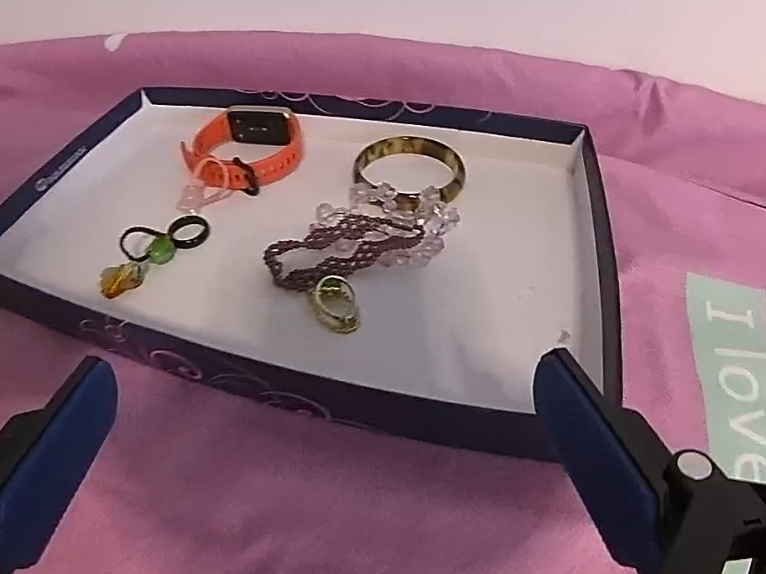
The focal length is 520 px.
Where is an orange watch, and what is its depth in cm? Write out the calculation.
Pixel: (266, 126)
Edge pixels: (199, 181), (296, 116)
Span in the image = √((296 − 199)² + (181 − 116)²) = 117 px
True span ≈ 6.9 cm
Depth = focal length × true span ÷ span in the image = 520 × 6.9 ÷ 117 = 30.7 cm
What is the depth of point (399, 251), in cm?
22.6
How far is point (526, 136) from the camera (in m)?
0.275
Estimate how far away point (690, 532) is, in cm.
4.7
